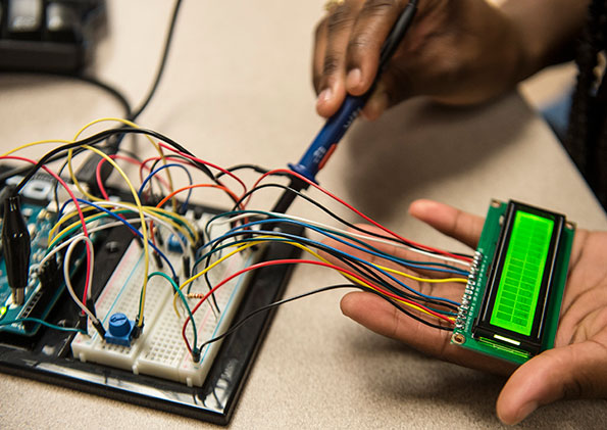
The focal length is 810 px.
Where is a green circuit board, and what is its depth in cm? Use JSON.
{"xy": [516, 283], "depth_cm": 34.8}
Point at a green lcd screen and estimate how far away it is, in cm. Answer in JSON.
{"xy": [522, 273], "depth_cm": 35.3}
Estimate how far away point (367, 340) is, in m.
0.37
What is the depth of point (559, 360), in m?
0.31
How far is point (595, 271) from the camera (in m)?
0.38
